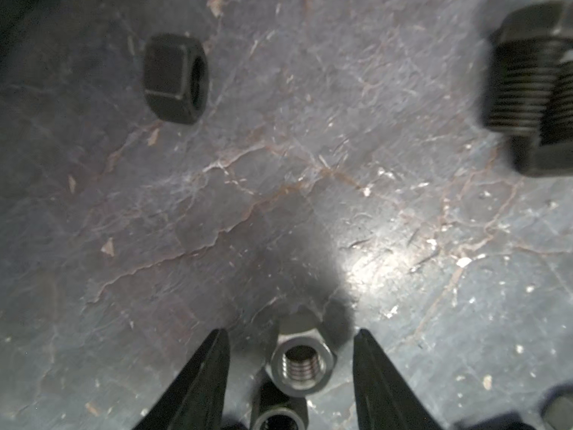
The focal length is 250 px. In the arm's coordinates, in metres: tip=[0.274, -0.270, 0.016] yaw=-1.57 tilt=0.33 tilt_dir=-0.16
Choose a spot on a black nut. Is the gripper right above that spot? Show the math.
Black nut: pixel (278, 419)
Spot straight below the gripper: (285, 333)
Error right in the image ≈ -0.004 m
Error up in the image ≈ 0.006 m, ignoring height (the point only appears below the landing spot because of the viewpoint)
Image right, in the arm's axes = (cos(yaw), sin(yaw)) = (cos(-1.57), sin(-1.57)) = (0.001, -1.000)
Image up, in the arm's axes = (-sin(yaw), cos(yaw)) = (1.000, 0.001)
Move = error right × image right + error up × image up = -0.004 × (0.001, -1.000) + 0.006 × (1.000, 0.001) = (0.006, 0.004) m
Goal = tip + move = (0.274, -0.270) + (0.006, 0.004) = (0.280, -0.266) m
Length of the move = √(0.006² + 0.004²) = 0.007 m
Lined up (within 0.02 m)? 0.007 < 0.02, so yes
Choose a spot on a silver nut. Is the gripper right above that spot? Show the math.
Silver nut: pixel (301, 364)
Spot straight below the gripper: (285, 333)
Error right in the image ≈ 0.006 m
Error up in the image ≈ -0.009 m
Image right, in the arm's axes = (cos(yaw), sin(yaw)) = (cos(-1.57), sin(-1.57)) = (0.001, -1.000)
Image up, in the arm's axes = (-sin(yaw), cos(yaw)) = (1.000, 0.001)
Move = error right × image right + error up × image up = 0.006 × (0.001, -1.000) + (-0.009) × (1.000, 0.001) = (-0.009, -0.006) m
Goal = tip + move = (0.274, -0.270) + (-0.009, -0.006) = (0.265, -0.276) m
Length of the move = √((-0.009)² + (-0.006)²) = 0.011 m
Lined up (within 0.02 m)? 0.011 < 0.02, so yes
